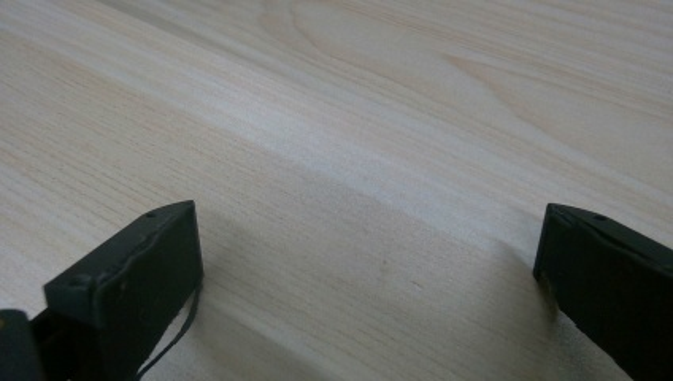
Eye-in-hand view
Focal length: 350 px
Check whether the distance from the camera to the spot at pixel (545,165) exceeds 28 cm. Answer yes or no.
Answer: No
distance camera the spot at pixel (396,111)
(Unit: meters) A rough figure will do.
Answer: In this image, the depth of the spot at pixel (396,111) is roughly 0.12 m.
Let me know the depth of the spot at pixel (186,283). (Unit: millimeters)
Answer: The distance between the lens and the spot at pixel (186,283) is 77 mm.
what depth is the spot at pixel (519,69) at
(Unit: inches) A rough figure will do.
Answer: In this image, the depth of the spot at pixel (519,69) is roughly 5 in.
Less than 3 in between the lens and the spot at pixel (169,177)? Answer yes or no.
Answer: No
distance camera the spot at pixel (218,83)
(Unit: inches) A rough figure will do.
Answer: Along the camera's viewing axis, the spot at pixel (218,83) is 5 in out.
